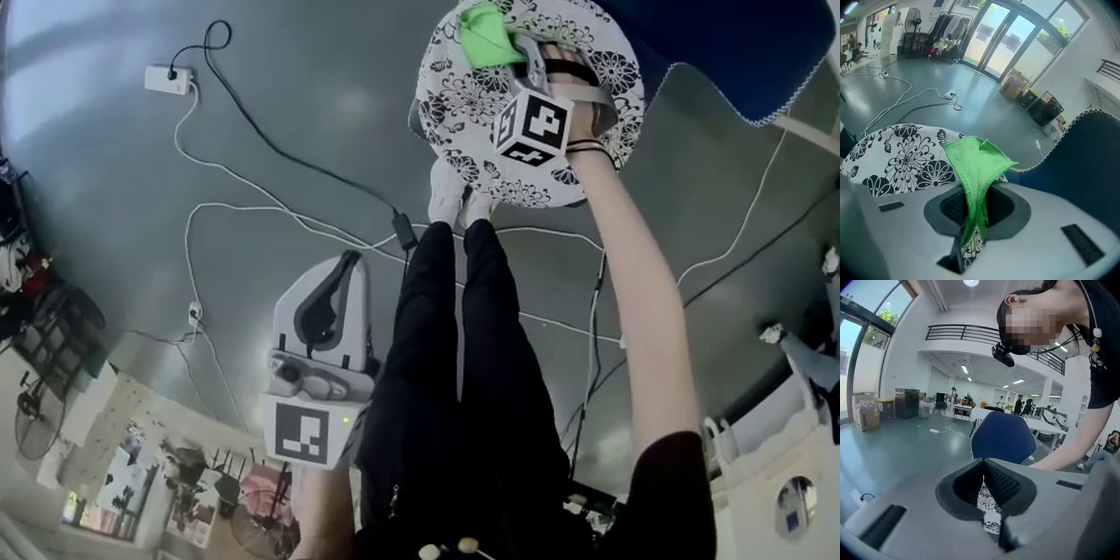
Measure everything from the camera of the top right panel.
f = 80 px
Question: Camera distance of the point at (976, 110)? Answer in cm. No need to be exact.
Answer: 103 cm

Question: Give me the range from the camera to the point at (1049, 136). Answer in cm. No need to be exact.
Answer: 220 cm

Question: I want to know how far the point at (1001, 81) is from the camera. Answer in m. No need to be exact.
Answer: 2.15 m

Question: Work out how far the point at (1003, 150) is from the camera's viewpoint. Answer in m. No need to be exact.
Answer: 0.86 m

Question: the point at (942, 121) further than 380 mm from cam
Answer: yes

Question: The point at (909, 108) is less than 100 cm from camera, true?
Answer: yes

